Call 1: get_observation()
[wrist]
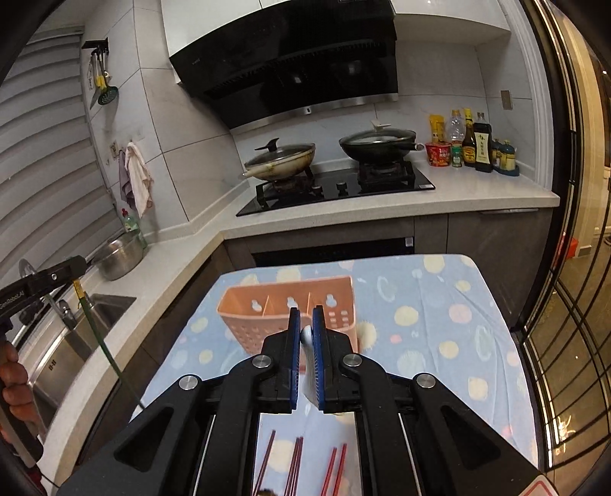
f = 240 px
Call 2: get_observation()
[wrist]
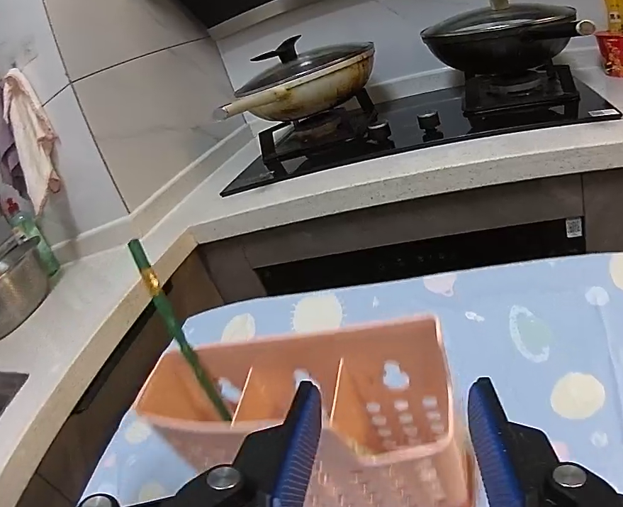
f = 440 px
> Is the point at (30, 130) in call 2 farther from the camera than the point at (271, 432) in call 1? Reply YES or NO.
YES.
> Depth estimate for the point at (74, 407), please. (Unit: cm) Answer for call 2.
51.6 cm.
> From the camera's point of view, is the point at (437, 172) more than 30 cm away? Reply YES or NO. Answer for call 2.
YES.
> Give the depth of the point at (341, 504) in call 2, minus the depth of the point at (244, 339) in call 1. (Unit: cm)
-8.9 cm.
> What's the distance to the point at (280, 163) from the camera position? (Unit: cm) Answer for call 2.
89.5 cm.
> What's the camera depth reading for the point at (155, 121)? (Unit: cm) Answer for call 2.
94.4 cm.
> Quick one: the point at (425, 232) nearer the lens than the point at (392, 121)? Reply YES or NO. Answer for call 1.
YES.
